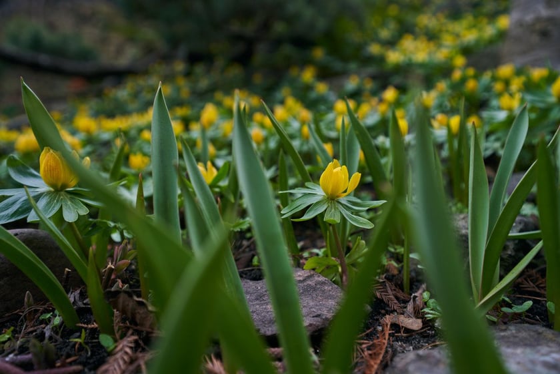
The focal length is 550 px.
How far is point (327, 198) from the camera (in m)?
0.385
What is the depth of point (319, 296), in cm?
39.1
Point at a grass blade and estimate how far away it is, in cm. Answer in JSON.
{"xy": [477, 214], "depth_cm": 37.2}
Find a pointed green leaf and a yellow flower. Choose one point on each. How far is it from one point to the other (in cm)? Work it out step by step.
Pointed green leaf: at (165, 167), depth ≈ 35.2 cm
Yellow flower: at (58, 169), depth ≈ 37.2 cm
Offset across the image ≈ 7.7 cm
Depth offset = 37.2 - 35.2 = 2.0 cm
Straight-line distance = sqrt(offset across the image^2 + depth offset^2) = sqrt(7.7^2 + 2.0^2) = 8.0 cm
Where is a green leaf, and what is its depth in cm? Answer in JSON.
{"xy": [144, 229], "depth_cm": 24.9}
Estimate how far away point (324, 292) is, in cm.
39.6
